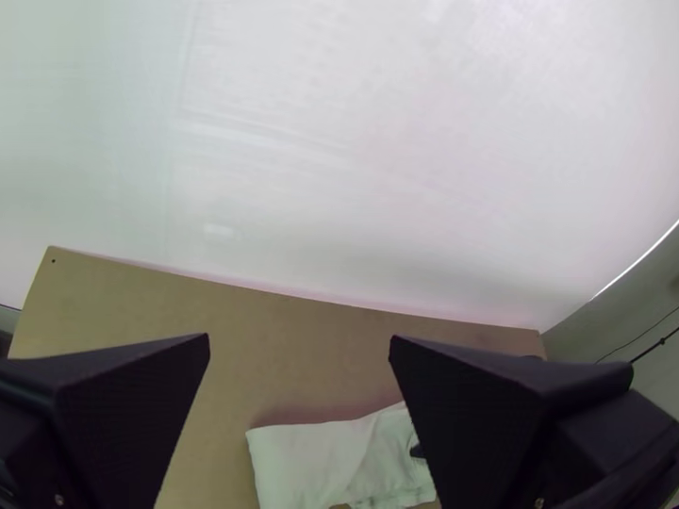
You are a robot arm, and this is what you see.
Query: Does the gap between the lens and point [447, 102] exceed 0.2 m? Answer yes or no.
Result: Yes.
